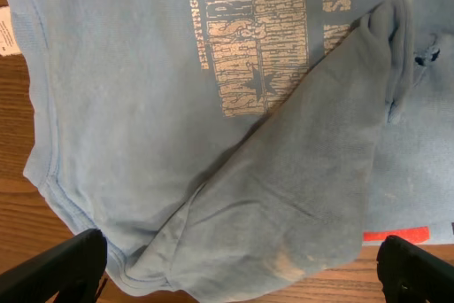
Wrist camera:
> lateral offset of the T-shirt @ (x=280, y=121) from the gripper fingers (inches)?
For the T-shirt @ (x=280, y=121): 0.8 inches right.
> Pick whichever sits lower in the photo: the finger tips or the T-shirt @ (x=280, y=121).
The finger tips are lower in the photo.
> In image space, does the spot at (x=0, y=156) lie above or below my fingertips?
In the image, the spot at (x=0, y=156) is above the fingertips.
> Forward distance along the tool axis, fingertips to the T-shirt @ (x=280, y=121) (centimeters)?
About 7.1 centimeters.
